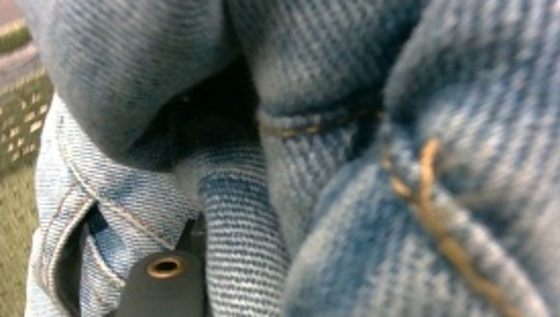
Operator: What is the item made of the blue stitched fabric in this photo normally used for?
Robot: Fabric like this is normally used for clothing, such as jeans or jackets, that people wear.
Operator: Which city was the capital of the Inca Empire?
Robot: Cusco was the capital of the Inca Empire.
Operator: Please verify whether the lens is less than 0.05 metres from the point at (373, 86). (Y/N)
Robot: N
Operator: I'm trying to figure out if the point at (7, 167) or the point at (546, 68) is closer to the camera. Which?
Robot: The point at (546, 68)
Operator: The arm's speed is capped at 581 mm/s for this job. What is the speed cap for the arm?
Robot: 581 mm/s
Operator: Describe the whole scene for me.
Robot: The view is a close-up filled mostly with faded blue fabric that has visible seams and stitching. Near the bottom there is a dark, flat piece with a brass-coloured ringed hole. A blurry greenish and brownish background shows along the left edge.
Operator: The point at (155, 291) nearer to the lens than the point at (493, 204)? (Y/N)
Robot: N
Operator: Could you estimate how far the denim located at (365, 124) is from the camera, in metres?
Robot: 0.063 metres
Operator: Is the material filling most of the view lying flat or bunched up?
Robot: It is bunched up into thick folds.
